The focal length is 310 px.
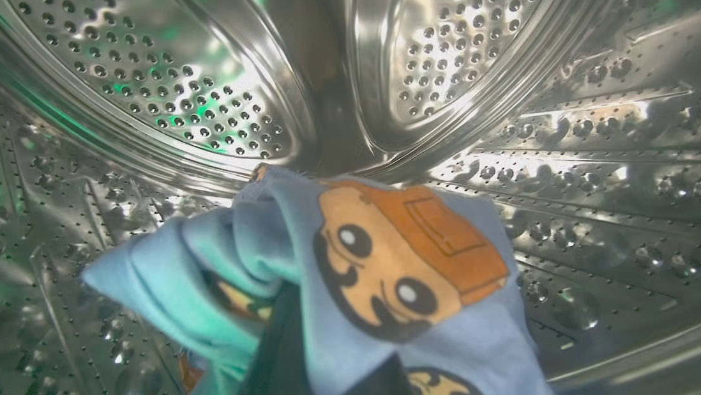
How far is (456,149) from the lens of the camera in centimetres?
29.9

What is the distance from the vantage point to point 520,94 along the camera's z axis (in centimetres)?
25.7

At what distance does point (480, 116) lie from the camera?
0.280 meters

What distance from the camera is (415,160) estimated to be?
311 mm

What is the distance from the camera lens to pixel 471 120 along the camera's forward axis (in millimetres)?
283
